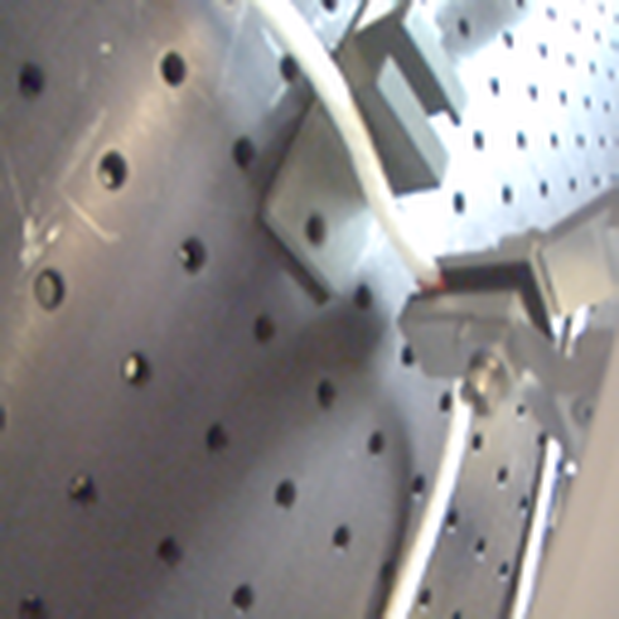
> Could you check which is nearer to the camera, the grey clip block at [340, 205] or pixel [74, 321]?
Pixel [74, 321]
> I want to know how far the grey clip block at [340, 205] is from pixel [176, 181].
Around 48 mm
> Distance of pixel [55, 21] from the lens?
Around 97 mm
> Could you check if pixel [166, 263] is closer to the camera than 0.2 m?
Yes
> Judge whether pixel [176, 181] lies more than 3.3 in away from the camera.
Yes
